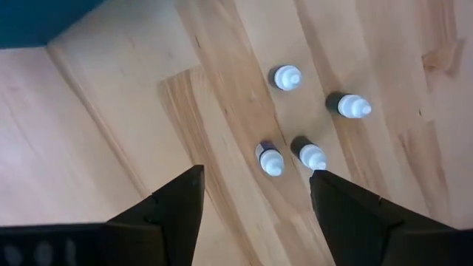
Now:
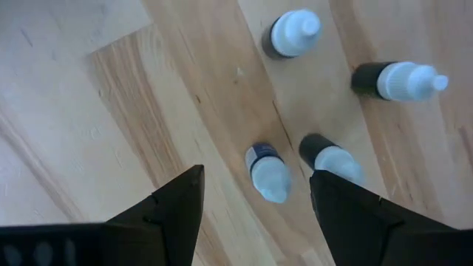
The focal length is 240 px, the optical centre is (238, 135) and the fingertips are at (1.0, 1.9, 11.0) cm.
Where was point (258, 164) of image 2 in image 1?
[264, 154]
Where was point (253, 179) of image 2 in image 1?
[261, 164]
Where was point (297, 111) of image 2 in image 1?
[290, 121]
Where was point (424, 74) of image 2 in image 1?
[360, 104]
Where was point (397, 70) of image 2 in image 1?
[347, 100]
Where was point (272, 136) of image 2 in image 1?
[273, 136]
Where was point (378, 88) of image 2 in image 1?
[338, 109]
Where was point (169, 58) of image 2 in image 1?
[209, 85]
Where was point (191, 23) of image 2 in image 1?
[224, 64]
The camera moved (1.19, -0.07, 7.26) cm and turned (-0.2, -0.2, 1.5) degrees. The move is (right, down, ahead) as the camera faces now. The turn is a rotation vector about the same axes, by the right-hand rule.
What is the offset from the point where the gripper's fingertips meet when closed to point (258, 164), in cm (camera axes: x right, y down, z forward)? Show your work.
Same point in image 1: (264, 154)
Lens distortion: small, but there's too little parallax to triangulate reliably
Estimated depth ≈ 11.4 cm
Right of the camera = (x - centre x) * depth / focal length = (258 - 238) * 11.4 / 240 = 0.9 cm
Down from the camera = (y - centre y) * depth / focal length = (164 - 135) * 11.4 / 240 = 1.4 cm
From the fingertips = (right, down, depth) - fingertips = (0.9, 1.4, 11.4) - (1.0, 1.9, 11.0) = (-0.1, -0.5, 0.4) cm
Between the fingers? maybe
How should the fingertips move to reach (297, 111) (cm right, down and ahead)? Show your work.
Same point in image 1: (290, 121)
Lens distortion: small
Without the rotation = (290, 121) rotated by (0.2, 0.2, -1.5) degrees = (290, 119)
Shift in y = 119 - 111 = 8 px, too small to triangulate
Estimated depth ≈ 13.7 cm
Right of the camera = (x - centre x) * depth / focal length = (297 - 238) * 13.7 / 240 = 3.4 cm
Down from the camera = (y - centre y) * depth / focal length = (111 - 135) * 13.7 / 240 = -1.4 cm
From the fingertips = (right, down, depth) - fingertips = (3.4, -1.4, 13.7) - (1.0, 1.9, 11.0) = (2.4, -3.3, 2.7) cm
Between the fingers? no
